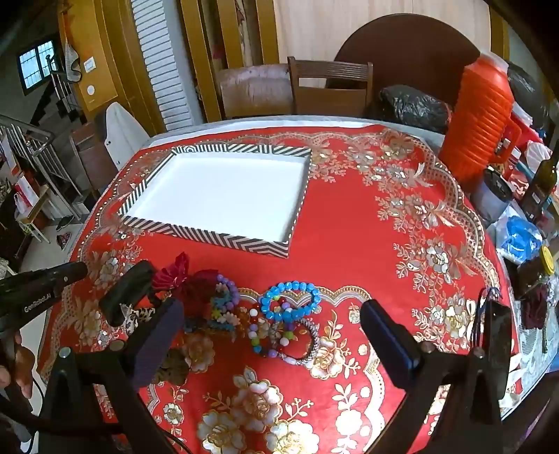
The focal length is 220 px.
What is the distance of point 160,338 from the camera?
0.08 m

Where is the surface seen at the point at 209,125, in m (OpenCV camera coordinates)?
(-0.196, -0.367, 0.602)

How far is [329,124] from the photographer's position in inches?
21.02

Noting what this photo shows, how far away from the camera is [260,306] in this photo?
0.24m

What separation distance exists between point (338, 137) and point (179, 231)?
1.423 ft

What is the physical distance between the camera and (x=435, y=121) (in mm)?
572

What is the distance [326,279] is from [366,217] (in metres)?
0.13

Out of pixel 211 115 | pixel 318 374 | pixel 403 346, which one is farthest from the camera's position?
pixel 211 115

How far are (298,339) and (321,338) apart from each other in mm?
26

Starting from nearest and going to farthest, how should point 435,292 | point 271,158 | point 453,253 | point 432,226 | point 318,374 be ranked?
1. point 318,374
2. point 435,292
3. point 453,253
4. point 432,226
5. point 271,158

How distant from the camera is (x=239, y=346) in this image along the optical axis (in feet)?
0.73

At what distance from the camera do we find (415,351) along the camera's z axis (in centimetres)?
6.1

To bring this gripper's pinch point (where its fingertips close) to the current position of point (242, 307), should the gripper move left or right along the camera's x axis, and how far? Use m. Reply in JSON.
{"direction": "left", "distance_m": 0.035}

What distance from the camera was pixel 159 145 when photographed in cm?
56.4

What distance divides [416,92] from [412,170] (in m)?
0.56

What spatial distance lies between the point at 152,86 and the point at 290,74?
76.0cm

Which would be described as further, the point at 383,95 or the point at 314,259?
the point at 383,95

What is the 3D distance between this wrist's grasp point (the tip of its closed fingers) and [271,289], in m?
0.12

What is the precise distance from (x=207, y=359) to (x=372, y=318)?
200 millimetres

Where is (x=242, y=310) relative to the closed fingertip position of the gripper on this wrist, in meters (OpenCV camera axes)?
(-0.034, 0.050, 0.119)

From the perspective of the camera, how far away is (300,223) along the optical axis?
321 mm

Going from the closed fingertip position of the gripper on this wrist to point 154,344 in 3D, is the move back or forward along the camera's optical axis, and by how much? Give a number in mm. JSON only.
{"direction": "back", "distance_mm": 55}

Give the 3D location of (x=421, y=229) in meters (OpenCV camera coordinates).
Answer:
(0.252, -0.015, 0.293)

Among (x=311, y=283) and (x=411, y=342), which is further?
(x=311, y=283)

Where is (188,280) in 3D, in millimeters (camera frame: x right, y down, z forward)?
(-101, 52, 247)

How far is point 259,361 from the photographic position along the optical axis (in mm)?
210
